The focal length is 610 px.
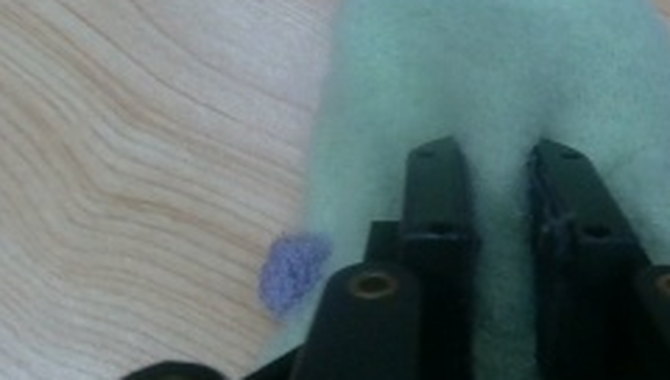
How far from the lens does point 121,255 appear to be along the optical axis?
12.2cm

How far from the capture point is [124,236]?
0.123m

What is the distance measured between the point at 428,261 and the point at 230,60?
0.266 feet

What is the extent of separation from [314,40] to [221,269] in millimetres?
52

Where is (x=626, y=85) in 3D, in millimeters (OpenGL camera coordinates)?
(46, 16, -89)

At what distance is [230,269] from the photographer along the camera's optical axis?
0.119 meters

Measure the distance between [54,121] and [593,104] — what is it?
0.346ft

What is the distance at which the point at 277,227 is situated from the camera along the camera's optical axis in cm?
12.1

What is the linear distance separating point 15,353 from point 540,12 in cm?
10.9

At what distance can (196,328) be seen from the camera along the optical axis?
0.382ft

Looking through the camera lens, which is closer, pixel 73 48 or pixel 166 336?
pixel 166 336

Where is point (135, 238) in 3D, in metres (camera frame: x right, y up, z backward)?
(-0.037, -0.009, -0.123)

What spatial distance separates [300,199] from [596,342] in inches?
2.62

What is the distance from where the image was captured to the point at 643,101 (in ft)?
0.293

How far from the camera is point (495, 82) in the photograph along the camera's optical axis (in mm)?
90

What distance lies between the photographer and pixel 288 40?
133mm

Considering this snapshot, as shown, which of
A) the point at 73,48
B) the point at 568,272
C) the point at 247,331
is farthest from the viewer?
the point at 73,48

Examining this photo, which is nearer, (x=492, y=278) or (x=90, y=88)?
(x=492, y=278)

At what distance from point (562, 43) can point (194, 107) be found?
76 mm

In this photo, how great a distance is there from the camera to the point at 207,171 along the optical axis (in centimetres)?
12.6

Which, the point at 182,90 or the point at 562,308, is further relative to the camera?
the point at 182,90

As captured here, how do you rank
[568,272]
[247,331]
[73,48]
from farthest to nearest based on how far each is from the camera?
1. [73,48]
2. [247,331]
3. [568,272]

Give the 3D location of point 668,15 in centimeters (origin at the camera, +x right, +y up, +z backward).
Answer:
(7.5, 4.0, -12.6)
